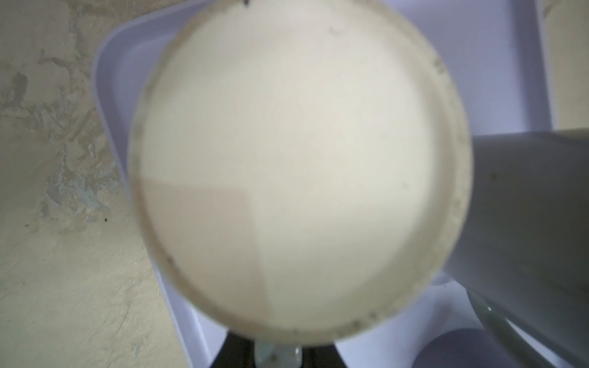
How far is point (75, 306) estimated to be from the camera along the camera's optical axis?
0.508ft

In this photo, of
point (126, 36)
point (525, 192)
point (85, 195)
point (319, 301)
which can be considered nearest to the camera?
point (319, 301)

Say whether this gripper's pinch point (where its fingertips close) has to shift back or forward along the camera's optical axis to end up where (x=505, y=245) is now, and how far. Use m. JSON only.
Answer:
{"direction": "back", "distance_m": 0.024}

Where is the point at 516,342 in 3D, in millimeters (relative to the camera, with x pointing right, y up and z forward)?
(131, -86, 116)

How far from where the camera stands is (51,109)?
13.9 centimetres

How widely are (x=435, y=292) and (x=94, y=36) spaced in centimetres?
28.9

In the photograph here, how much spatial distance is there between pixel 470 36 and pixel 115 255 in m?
0.281

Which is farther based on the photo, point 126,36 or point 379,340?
point 379,340

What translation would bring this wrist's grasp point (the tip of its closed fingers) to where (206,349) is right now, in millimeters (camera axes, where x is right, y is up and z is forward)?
(-56, -70, 61)

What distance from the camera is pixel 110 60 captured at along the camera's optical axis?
128 mm

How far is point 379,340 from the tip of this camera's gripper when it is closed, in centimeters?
11.7

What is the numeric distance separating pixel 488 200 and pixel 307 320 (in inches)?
3.27

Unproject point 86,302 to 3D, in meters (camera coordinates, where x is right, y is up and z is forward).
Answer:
(-0.147, -0.088, 0.154)

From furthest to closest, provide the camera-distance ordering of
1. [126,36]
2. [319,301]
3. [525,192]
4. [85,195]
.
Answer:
[85,195]
[126,36]
[525,192]
[319,301]

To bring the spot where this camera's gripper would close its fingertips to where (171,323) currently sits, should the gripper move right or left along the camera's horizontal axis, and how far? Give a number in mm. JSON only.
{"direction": "left", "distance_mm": 83}

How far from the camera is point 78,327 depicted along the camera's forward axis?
15.7 cm

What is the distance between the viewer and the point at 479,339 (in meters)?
0.148

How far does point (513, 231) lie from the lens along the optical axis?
6.8 cm

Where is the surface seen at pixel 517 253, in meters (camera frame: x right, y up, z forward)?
(0.076, -0.023, 0.066)

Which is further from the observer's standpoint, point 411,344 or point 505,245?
point 411,344

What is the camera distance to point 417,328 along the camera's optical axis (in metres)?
0.155

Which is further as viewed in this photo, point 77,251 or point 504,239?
point 77,251

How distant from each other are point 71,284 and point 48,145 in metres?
0.096

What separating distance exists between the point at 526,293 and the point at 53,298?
0.881 ft

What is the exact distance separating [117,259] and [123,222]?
2.7 cm

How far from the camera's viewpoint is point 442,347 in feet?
0.494

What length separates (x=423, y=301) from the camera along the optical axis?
153mm
